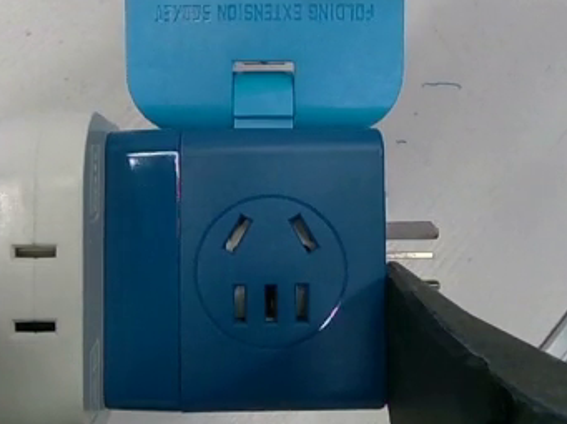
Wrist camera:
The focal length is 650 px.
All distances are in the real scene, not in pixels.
If I drew a straight line from pixel (57, 0) to pixel (213, 208), how long would it be?
=> 0.243 m
please estimate depth for pixel (213, 208)
=> 0.129 m
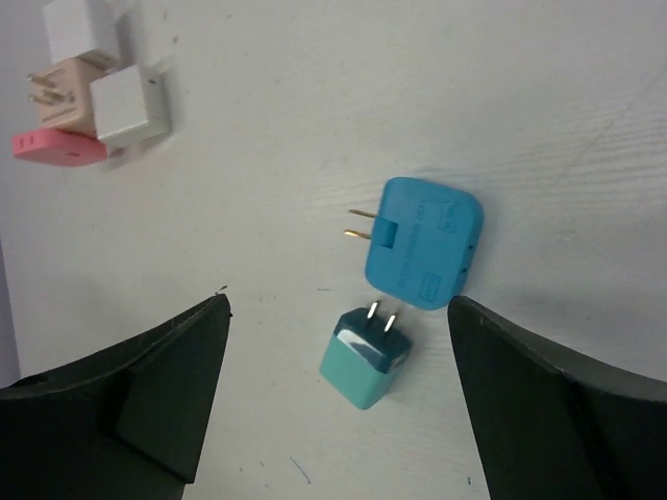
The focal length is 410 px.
If I drew a straight line from pixel (438, 445) to pixel (307, 146), how long would it be?
=> 0.202 m
please estimate depth for pixel (556, 396)
=> 0.075 m
